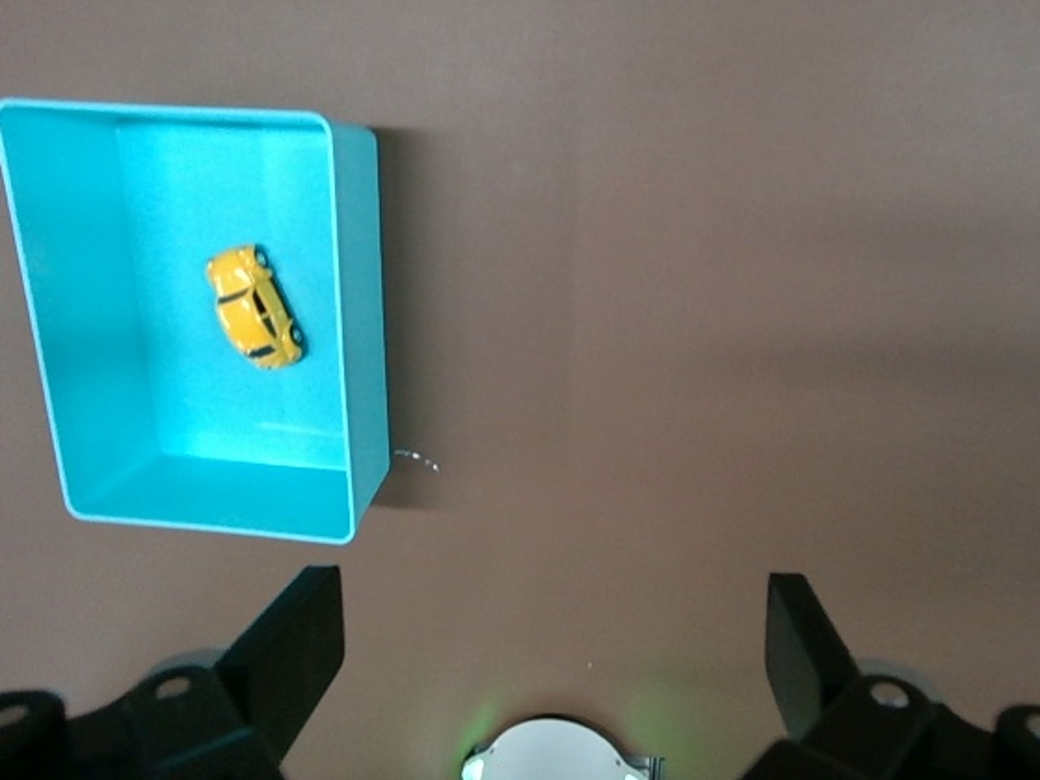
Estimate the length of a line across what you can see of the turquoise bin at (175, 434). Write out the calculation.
Actual span: about 25.8 cm
Edges: (32, 321), (382, 321)
Apparent span = 382 - 32 = 350 px
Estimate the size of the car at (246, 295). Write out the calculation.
Actual span: about 10.4 cm
Edges: (225, 250), (279, 367)
Apparent span = sqrt((279 - 225)^2 + (367 - 250)^2) = 129 px
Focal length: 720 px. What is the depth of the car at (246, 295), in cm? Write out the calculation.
Depth = focal length * actual span / apparent span = 720 * 10.4 / 129 = 58.0 cm
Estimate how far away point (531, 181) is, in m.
0.567
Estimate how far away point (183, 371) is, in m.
0.646
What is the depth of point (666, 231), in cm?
56.9
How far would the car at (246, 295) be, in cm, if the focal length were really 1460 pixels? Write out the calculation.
Depth = focal length * actual span / apparent span = 1460 * 10.4 / 129 = 117.7 cm
